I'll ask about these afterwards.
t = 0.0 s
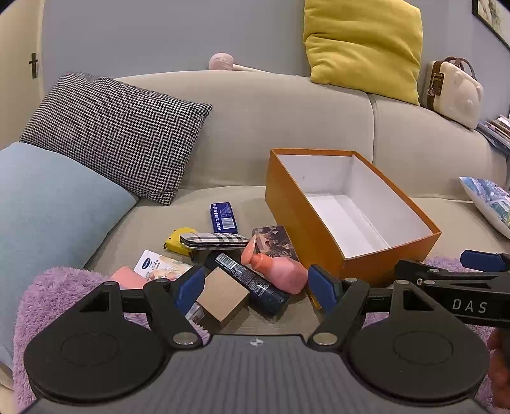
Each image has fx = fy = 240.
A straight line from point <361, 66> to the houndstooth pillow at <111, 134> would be 0.643 m long.
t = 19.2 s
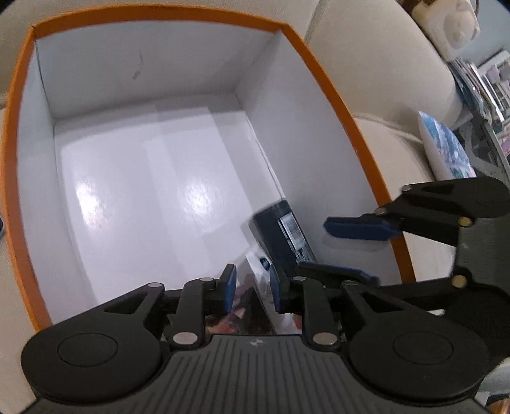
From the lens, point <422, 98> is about 0.485 m away.
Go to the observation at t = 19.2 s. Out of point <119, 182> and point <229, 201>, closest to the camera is point <119, 182>.
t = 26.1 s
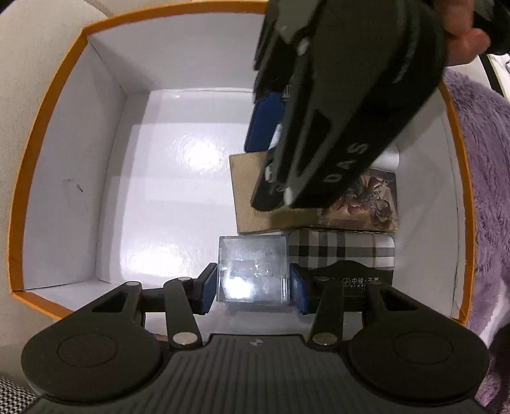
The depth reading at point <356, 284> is 0.180 m.
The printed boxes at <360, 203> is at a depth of 0.183 m.
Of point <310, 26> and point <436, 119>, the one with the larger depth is point <436, 119>.
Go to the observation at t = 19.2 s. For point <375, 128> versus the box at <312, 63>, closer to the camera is the box at <312, 63>.
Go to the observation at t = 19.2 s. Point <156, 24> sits 0.129 m from the camera.
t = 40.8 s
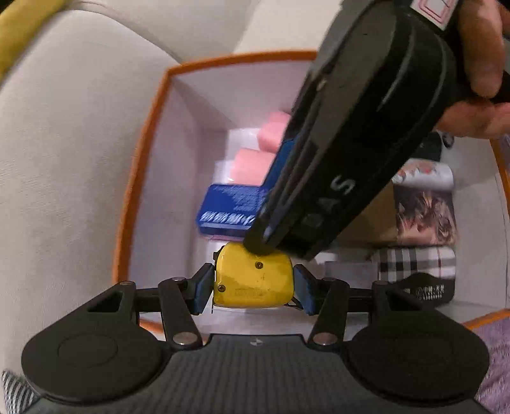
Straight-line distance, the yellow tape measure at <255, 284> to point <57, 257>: 0.215 m.
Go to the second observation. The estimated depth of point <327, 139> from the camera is 0.192 m.
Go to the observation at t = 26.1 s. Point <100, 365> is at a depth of 0.040 m.
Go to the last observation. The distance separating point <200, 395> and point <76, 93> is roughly 0.299 m.
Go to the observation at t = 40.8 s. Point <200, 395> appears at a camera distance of 0.039 m.
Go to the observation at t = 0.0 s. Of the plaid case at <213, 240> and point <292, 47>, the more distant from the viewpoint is point <292, 47>.
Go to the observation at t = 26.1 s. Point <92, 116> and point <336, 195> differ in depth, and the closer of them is point <336, 195>.
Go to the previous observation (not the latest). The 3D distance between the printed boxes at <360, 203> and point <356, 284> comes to 0.068 m.
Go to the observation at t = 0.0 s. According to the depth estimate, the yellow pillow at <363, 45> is 0.494 m from the camera.
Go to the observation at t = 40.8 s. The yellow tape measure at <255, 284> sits 0.126 m from the camera.
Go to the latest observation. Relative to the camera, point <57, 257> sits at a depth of 0.177 m.
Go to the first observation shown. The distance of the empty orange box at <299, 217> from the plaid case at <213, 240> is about 0.129 m.
